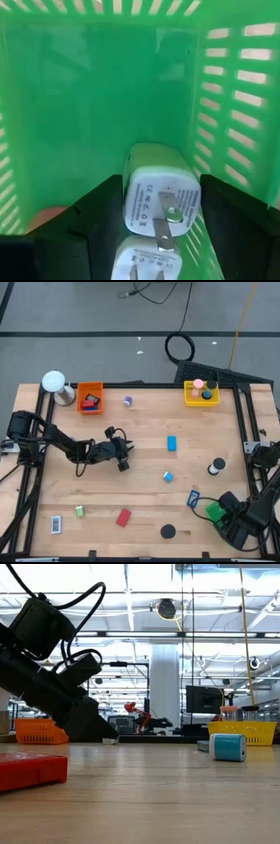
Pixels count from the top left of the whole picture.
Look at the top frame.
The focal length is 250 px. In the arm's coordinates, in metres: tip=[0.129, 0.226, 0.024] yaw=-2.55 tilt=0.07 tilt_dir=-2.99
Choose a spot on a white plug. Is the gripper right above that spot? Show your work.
White plug: pixel (160, 194)
Going straight down, the gripper lands at: (161, 184)
Offset right in the image ≈ -0.003 m
Offset up in the image ≈ 0.004 m
Image right, in the arm's axes = (cos(yaw), sin(yaw)) = (cos(-2.55), sin(-2.55)) = (-0.830, -0.558)
Image up, in the arm's axes = (-sin(yaw), cos(yaw)) = (0.558, -0.830)
Move = offset right * image right + offset up * image up = -0.003 * (-0.830, -0.558) + 0.004 * (0.558, -0.830) = (0.005, -0.002) m
Target = tip + move = (0.129, 0.226) + (0.005, -0.002) = (0.134, 0.224) m
Distance to move = sqrt(0.005^2 + (-0.002)^2) = 0.005 m
Lined up (within 0.02 m)? 0.005 < 0.02, so yes
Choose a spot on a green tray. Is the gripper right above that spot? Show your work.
Green tray: pixel (81, 85)
Going straight down, the gripper lands at: (161, 184)
Offset right in the image ≈ -0.035 m
Offset up in the image ≈ 0.038 m
Image right, in the arm's axes = (cos(yaw), sin(yaw)) = (cos(-2.55), sin(-2.55)) = (-0.830, -0.558)
Image up, in the arm's axes = (-sin(yaw), cos(yaw)) = (0.558, -0.830)
Move = offset right * image right + offset up * image up = -0.035 * (-0.830, -0.558) + 0.038 * (0.558, -0.830) = (0.050, -0.012) m
Target = tip + move = (0.129, 0.226) + (0.050, -0.012) = (0.179, 0.214) m
Distance to move = sqrt(0.050^2 + (-0.012)^2) = 0.051 m
Lined up (within 0.02 m)? 0.051 >= 0.02, so no
